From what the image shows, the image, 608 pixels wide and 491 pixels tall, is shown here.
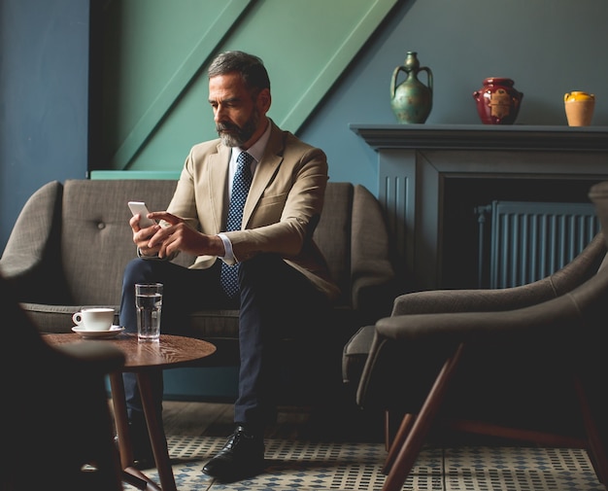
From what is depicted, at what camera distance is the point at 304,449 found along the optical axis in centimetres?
262

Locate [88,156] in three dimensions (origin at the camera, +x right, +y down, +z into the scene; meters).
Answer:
(-0.88, -0.36, 3.41)

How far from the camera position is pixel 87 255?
3.15 m

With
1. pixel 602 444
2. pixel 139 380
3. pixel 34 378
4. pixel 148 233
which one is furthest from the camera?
pixel 148 233

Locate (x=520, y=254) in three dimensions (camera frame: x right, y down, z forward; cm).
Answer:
(85, 3, 328)

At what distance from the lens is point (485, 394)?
5.63ft

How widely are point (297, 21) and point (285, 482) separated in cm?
192

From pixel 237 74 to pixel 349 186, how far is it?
0.67m

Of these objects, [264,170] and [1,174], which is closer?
[264,170]

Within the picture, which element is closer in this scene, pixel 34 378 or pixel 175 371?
pixel 34 378

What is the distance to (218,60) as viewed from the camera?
279 cm

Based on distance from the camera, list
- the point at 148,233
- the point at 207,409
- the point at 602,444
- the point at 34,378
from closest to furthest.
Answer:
the point at 34,378 → the point at 602,444 → the point at 148,233 → the point at 207,409

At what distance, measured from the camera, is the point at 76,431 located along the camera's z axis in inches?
48.3

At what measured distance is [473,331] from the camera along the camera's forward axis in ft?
5.28

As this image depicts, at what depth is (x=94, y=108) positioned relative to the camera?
11.3 ft

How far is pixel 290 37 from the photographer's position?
341 centimetres

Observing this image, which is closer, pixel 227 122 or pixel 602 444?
pixel 602 444

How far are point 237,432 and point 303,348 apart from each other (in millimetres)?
349

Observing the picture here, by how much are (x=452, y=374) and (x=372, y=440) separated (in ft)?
3.87

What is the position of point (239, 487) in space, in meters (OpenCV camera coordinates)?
(-0.17, 0.64, 2.22)

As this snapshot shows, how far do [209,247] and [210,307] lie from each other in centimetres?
33

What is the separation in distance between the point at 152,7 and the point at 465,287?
68.4 inches

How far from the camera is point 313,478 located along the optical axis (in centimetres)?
231
